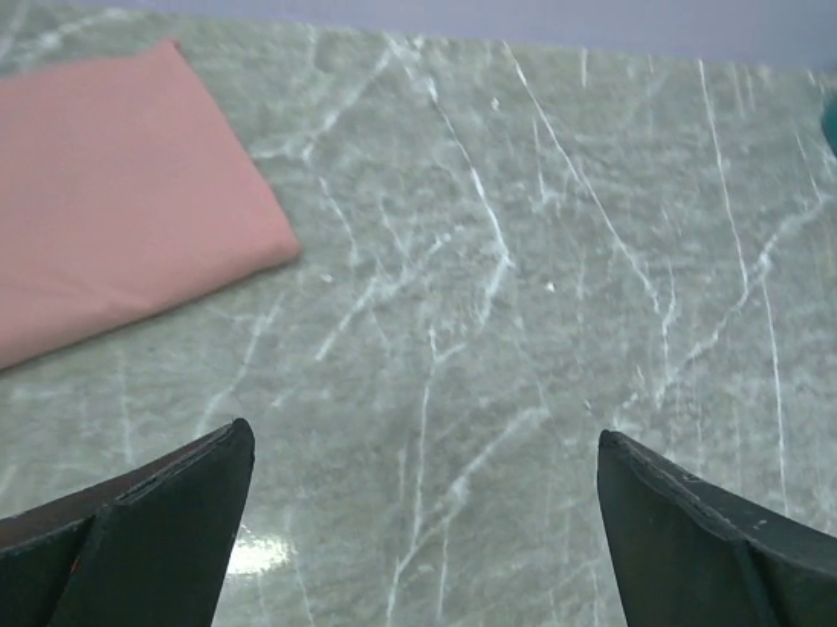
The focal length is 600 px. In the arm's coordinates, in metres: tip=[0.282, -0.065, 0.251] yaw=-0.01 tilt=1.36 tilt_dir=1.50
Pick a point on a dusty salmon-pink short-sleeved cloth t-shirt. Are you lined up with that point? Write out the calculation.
Dusty salmon-pink short-sleeved cloth t-shirt: at (115, 199)
Spot straight below the gripper: (339, 575)
Offset right in the picture ≈ -0.173 m
Offset up in the picture ≈ 0.230 m
Picture right, in the arm's axes = (cos(yaw), sin(yaw)) = (cos(-0.01), sin(-0.01)) = (1.000, -0.010)
Picture up, in the arm's axes = (-sin(yaw), cos(yaw)) = (0.010, 1.000)
Move = offset right × picture right + offset up × picture up = -0.173 × (1.000, -0.010) + 0.230 × (0.010, 1.000) = (-0.171, 0.232) m
New position = tip + move = (0.282, -0.065) + (-0.171, 0.232) = (0.111, 0.167) m
Length of the move = √((-0.171)² + 0.232²) = 0.288 m
Lined up (within 0.02 m)? 0.288 ≥ 0.02, so no
